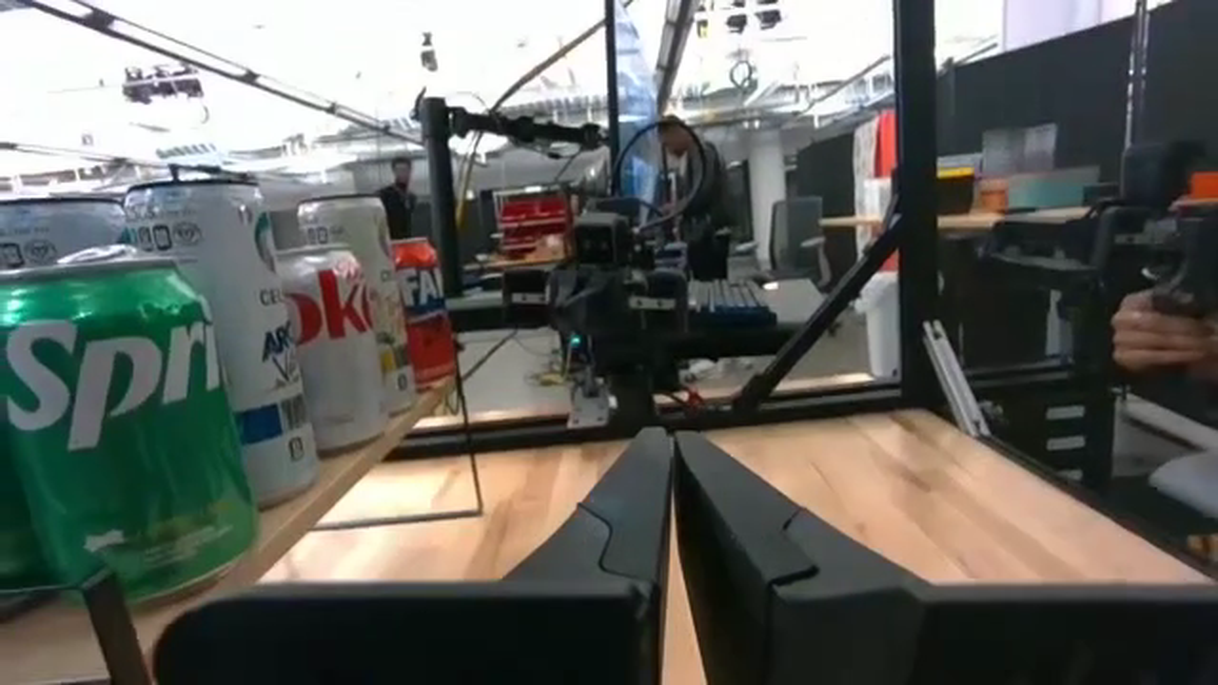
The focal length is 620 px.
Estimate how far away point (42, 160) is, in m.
4.14
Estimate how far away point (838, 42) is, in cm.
482.0
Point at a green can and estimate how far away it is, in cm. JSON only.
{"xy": [124, 450], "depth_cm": 20.1}
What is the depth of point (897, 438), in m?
0.68
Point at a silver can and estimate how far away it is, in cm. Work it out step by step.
Location: (318, 269)
Edges: (316, 246), (357, 441)
Span in the image = sqrt((357 - 316)**2 + (441 - 246)**2) = 199 px
Physical span ~ 11.7 cm
Distance = focal length * physical span / span in the image = 620 * 11.7 / 199 = 36.5 cm
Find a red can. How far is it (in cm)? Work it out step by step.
Location: (415, 263)
Edges: (410, 238), (437, 378)
Span in the image = sqrt((437 - 410)**2 + (378 - 238)**2) = 143 px
Physical span ~ 11.6 cm
Distance = focal length * physical span / span in the image = 620 * 11.6 / 143 = 50.3 cm
